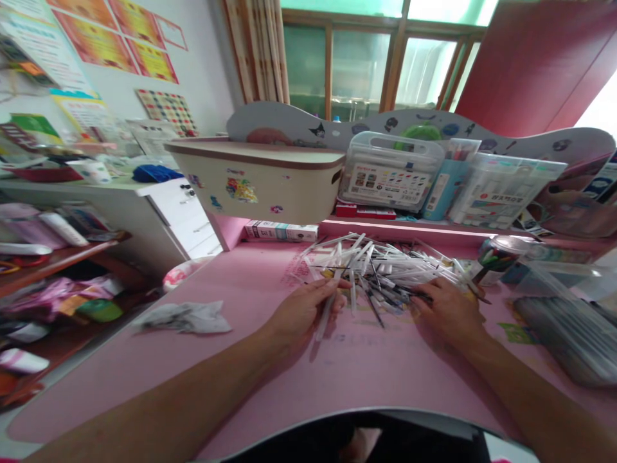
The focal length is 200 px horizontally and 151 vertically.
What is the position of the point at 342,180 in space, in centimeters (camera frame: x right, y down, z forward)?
(6.4, -12.6, 36.2)

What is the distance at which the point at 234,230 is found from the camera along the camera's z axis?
526mm

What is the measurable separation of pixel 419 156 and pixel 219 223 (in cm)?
42.9

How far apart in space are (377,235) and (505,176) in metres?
0.332

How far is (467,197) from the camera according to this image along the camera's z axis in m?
0.286

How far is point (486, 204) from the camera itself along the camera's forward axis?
0.906ft

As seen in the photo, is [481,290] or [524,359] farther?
[481,290]

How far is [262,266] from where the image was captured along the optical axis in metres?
0.469

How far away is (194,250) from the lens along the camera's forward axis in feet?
3.678

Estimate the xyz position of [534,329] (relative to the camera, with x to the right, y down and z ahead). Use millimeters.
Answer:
(372, 220, 257)

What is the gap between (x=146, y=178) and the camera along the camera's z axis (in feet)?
2.828

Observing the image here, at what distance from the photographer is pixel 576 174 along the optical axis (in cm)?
25.8

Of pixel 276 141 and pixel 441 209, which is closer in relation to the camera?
pixel 441 209

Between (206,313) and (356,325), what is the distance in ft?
0.753

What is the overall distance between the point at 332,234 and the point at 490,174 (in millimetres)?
393

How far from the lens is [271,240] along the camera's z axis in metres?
0.562

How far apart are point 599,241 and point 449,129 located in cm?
41.2

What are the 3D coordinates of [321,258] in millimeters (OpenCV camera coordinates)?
(33, 84, 469)

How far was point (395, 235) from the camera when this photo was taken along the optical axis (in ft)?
1.712

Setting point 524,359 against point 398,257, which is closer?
point 524,359

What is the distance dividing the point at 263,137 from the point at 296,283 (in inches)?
15.37
